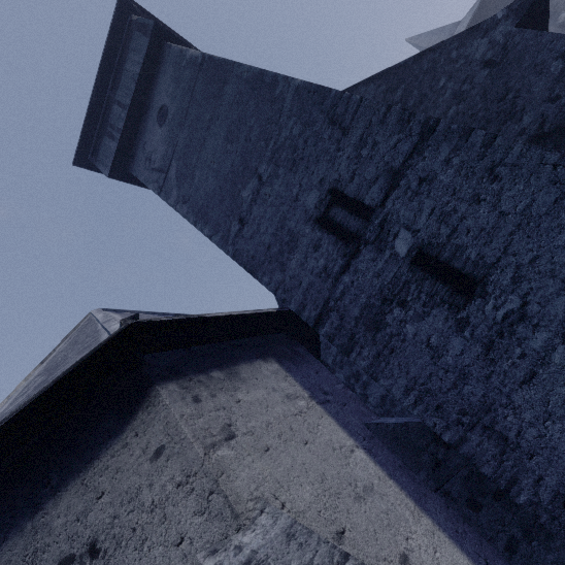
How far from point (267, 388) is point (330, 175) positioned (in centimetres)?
330

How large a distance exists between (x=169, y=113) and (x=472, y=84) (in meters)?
6.51

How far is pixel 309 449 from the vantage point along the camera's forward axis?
4.02 metres

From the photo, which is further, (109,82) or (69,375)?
(109,82)

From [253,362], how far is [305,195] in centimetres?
278

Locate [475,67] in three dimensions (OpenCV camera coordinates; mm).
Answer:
(3593, -3990, 5899)

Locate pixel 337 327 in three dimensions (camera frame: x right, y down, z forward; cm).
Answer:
(84, 67, 491)

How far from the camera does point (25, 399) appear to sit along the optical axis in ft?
16.5

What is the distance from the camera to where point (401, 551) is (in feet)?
10.9

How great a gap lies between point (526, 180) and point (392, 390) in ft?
9.70

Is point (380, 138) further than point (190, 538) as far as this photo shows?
Yes

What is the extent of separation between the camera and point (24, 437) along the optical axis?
3695 mm

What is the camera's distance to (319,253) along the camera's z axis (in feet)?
16.9

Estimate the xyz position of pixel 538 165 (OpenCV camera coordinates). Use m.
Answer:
(2.75, -1.26, 3.38)

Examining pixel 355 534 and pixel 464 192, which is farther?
pixel 464 192

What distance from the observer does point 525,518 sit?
12.4 ft

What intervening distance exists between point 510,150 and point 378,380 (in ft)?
10.6

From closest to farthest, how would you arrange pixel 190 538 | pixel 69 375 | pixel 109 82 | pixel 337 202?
pixel 190 538 → pixel 69 375 → pixel 337 202 → pixel 109 82

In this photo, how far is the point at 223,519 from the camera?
3.00 metres

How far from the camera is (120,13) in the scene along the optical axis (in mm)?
8496

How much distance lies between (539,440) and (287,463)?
270 cm

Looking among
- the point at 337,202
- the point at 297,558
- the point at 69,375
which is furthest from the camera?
the point at 337,202

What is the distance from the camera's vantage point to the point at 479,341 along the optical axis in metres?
3.71
